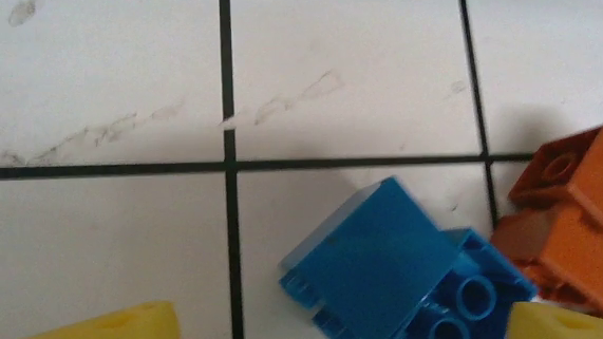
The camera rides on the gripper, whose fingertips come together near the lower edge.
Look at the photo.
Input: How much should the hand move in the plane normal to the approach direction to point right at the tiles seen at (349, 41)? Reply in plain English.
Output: Centering the claw on the tiles seen at (349, 41) means moving it 0.3 cm right and 4.5 cm up.
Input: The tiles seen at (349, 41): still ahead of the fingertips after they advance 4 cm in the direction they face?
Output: Yes.
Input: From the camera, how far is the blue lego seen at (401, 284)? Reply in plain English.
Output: From where the picture was taken, the blue lego seen at (401, 284) is about 11.8 cm away.
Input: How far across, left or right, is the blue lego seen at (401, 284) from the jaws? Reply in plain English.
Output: The left-right offset of the blue lego seen at (401, 284) with respect to the end effector is 1.7 cm right.
